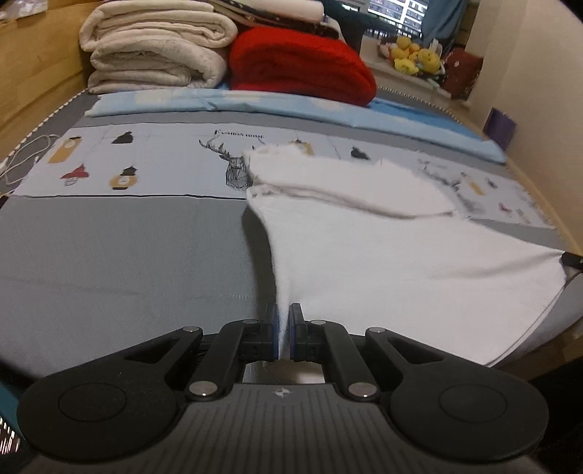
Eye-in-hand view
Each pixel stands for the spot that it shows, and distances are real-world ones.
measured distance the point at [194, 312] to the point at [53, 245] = 282mm
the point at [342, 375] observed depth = 66mm
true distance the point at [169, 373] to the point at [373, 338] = 68mm
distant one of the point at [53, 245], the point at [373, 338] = the point at [53, 245]
